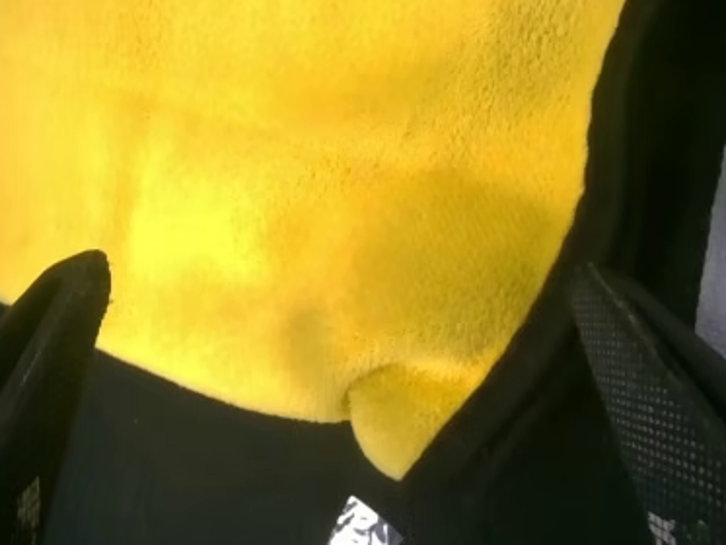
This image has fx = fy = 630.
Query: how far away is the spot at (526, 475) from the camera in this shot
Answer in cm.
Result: about 17.8 centimetres
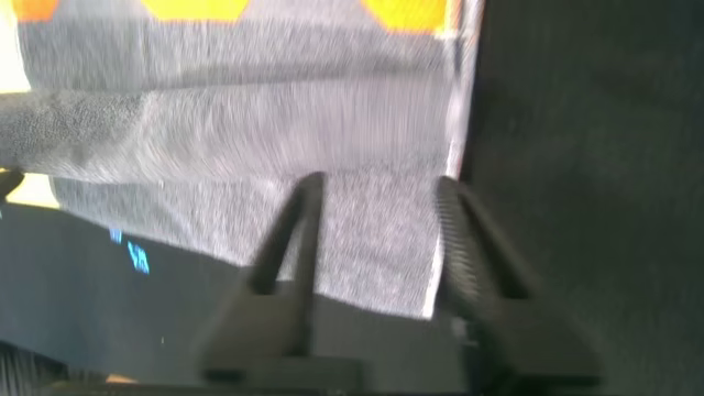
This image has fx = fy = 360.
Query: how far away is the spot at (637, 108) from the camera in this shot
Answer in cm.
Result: about 16.2 centimetres
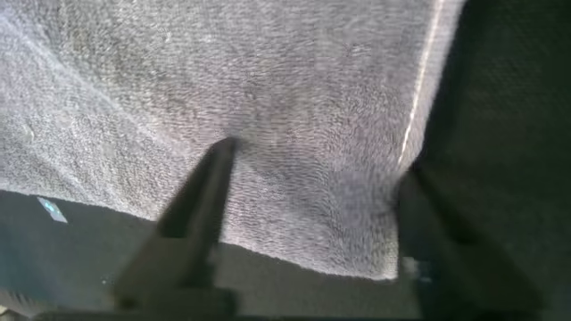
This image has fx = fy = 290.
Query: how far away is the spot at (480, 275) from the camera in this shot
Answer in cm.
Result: about 7.2 centimetres
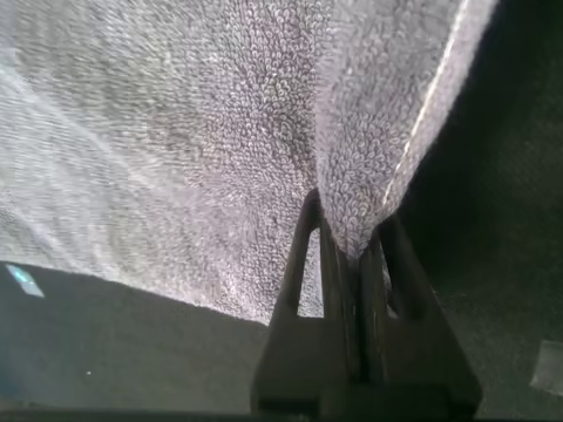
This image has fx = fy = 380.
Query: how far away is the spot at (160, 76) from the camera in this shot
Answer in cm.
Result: about 13.4 centimetres
